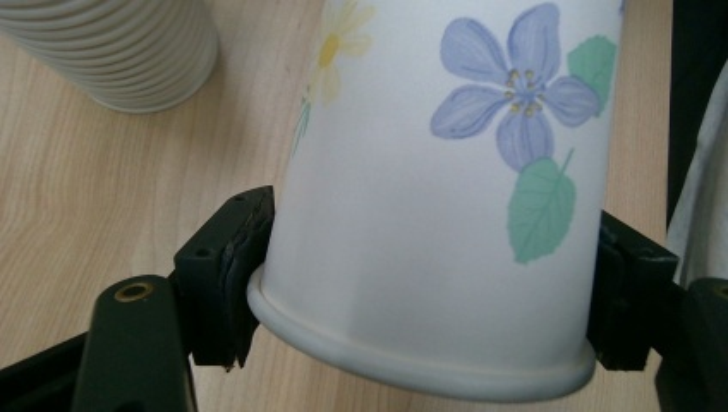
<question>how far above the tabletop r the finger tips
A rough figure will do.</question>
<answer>About 7 cm</answer>
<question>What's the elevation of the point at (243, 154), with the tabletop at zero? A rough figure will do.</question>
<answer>About 0 cm</answer>
